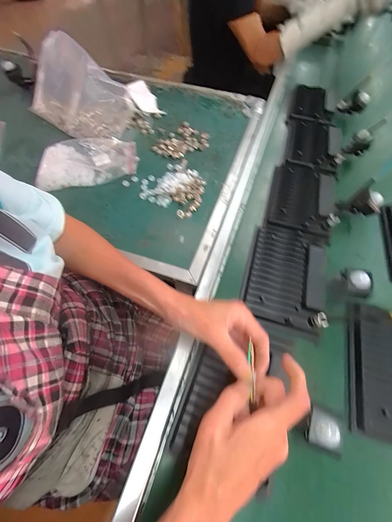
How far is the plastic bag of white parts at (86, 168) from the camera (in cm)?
48.0
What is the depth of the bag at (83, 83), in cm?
53.2
